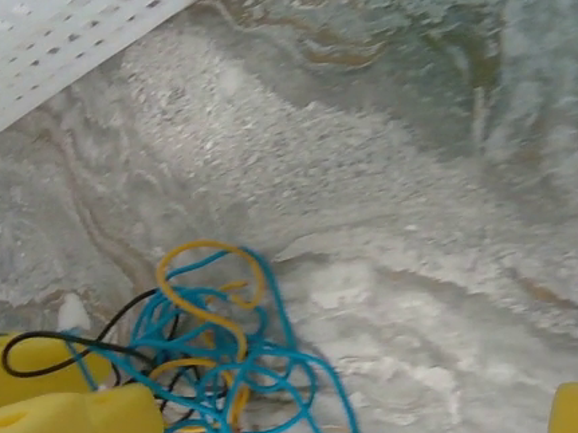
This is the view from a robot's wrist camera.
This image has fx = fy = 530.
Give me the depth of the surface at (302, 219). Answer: 7.3 inches
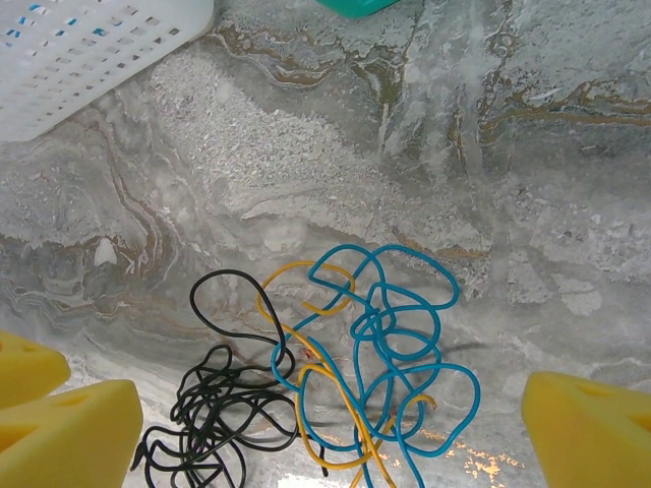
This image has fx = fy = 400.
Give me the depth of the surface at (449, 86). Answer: 6.5 inches
